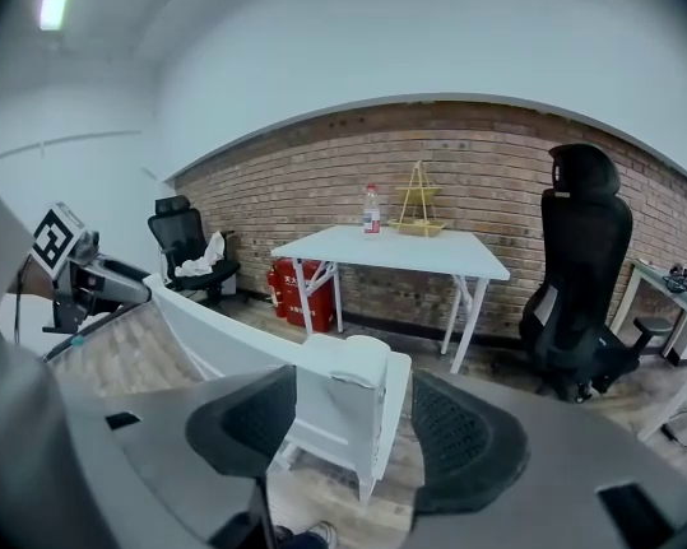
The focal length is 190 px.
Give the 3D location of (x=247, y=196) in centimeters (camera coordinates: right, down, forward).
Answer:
(-78.6, -63.7, 144.1)

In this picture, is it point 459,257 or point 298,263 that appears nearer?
point 459,257

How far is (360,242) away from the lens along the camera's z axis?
764 mm

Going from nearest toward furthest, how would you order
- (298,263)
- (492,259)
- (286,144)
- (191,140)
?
1. (492,259)
2. (298,263)
3. (286,144)
4. (191,140)

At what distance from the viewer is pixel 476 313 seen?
59.4 cm

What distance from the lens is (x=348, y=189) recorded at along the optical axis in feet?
3.603

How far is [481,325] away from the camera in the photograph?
1.051 meters

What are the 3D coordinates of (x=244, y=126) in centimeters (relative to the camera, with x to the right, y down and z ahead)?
(-69.2, -101.8, 106.4)

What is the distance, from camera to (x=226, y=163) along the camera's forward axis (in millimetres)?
1415

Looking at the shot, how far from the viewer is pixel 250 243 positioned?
1618 mm

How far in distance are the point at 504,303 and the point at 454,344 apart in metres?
0.415

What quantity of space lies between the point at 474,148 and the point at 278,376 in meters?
1.165

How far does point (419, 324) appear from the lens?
1.230 meters

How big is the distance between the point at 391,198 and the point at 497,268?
71.4 centimetres

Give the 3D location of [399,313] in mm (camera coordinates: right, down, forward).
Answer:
(381, 270, 1267)

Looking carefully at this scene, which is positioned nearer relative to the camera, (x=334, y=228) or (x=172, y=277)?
(x=334, y=228)

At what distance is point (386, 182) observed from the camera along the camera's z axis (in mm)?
998

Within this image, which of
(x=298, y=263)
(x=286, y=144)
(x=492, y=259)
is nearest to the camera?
(x=492, y=259)

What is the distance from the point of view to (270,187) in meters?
1.317

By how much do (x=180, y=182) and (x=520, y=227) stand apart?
3191 mm

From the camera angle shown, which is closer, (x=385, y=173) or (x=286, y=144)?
(x=385, y=173)

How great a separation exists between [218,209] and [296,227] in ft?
3.173

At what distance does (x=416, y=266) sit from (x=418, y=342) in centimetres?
89.5
